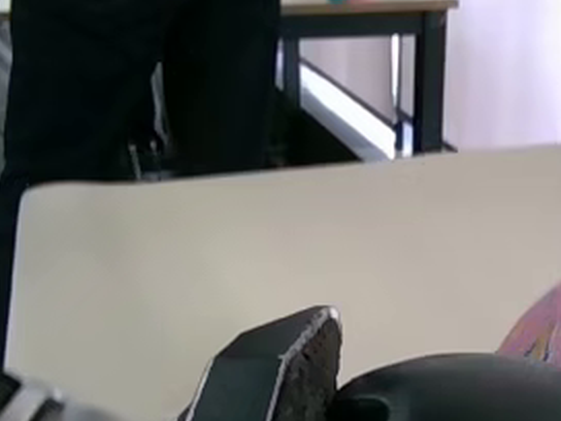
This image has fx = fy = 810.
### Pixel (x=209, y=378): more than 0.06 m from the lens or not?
yep

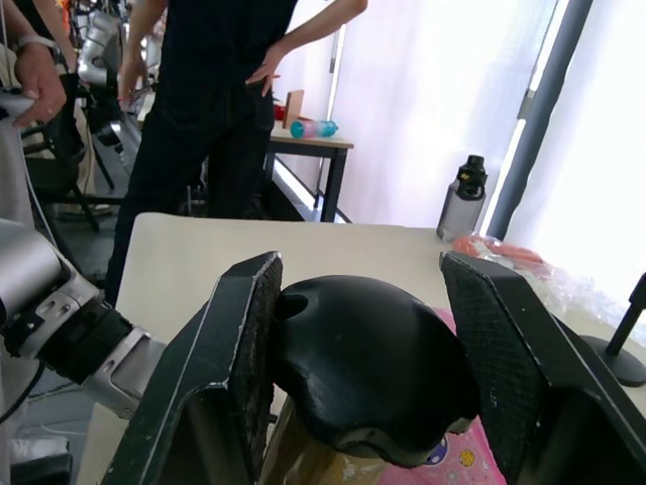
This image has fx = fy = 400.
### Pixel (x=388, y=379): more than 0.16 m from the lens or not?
nope

